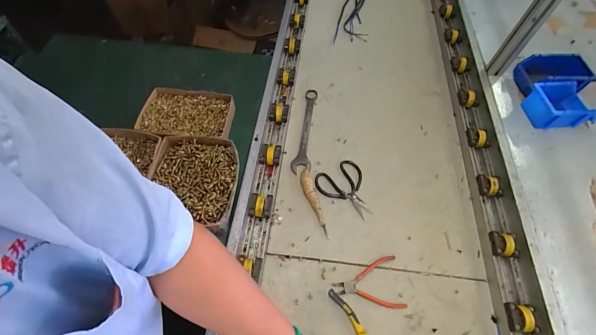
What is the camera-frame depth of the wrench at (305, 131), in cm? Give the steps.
Edges: (308, 90), (300, 165)
True size across the line of sight ≈ 21.9 cm
Size in pixels = √((308 − 300)² + (165 − 90)²) = 75 px
Focal length ≈ 290 px
Depth = focal length × true size ÷ size in pixels = 290 × 21.9 ÷ 75 = 84.7 cm
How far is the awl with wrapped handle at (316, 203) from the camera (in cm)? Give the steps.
Edges: (305, 168), (327, 237)
True size across the line of sight ≈ 18.0 cm
Size in pixels = √((327 − 305)² + (237 − 168)²) = 72 px
Depth = focal length × true size ÷ size in pixels = 290 × 18.0 ÷ 72 = 72.5 cm
